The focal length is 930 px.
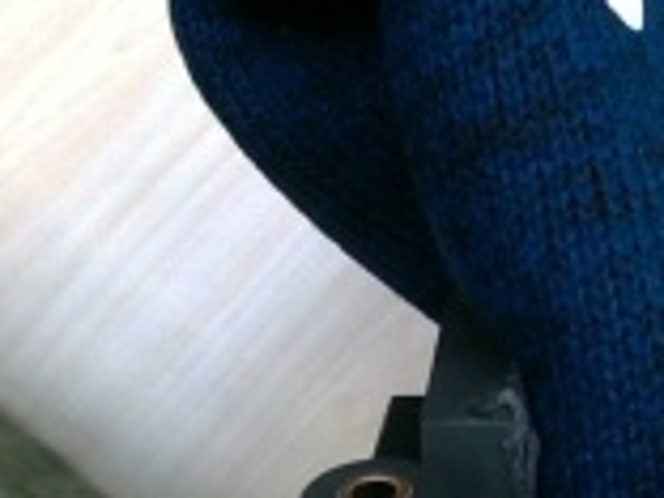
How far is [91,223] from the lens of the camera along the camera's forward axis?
38.9 centimetres

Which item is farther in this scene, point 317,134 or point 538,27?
point 317,134

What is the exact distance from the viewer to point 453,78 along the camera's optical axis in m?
0.087

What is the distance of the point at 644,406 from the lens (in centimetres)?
7.8

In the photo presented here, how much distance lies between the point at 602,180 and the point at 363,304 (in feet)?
0.944

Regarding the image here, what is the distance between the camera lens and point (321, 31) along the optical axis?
113 mm

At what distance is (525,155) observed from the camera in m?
0.084

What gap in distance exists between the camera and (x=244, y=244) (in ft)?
1.249

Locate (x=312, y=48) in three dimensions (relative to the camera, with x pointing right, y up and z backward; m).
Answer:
(-0.002, 0.023, -0.112)

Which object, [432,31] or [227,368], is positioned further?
[227,368]

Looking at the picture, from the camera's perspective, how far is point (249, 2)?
0.361 feet

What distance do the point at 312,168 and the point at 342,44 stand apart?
0.049ft

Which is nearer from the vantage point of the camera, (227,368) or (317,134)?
(317,134)

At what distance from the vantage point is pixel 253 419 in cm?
36.2

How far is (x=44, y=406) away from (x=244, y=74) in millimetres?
288

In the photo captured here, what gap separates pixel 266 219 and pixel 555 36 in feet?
0.983

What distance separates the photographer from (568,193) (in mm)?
83

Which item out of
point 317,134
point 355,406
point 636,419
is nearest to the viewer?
point 636,419

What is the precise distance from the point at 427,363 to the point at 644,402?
28.4 centimetres

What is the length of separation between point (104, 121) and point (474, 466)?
34.5 cm

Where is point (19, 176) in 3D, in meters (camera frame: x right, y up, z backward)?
(-0.117, 0.027, -0.398)

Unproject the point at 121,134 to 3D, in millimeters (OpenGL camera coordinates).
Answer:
(-80, 45, -398)

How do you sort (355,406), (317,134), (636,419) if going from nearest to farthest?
(636,419) < (317,134) < (355,406)
